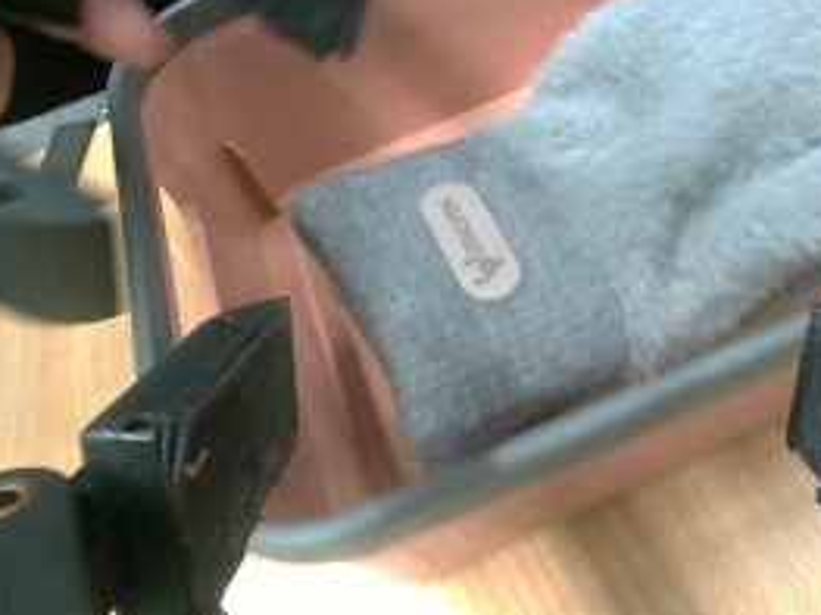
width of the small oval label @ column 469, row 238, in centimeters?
1.7 cm
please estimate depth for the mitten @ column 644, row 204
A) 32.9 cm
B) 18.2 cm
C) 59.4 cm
B) 18.2 cm
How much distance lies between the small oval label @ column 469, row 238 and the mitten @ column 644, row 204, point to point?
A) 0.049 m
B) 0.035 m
A) 0.049 m
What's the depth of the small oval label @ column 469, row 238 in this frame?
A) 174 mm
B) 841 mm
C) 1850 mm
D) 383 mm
A) 174 mm
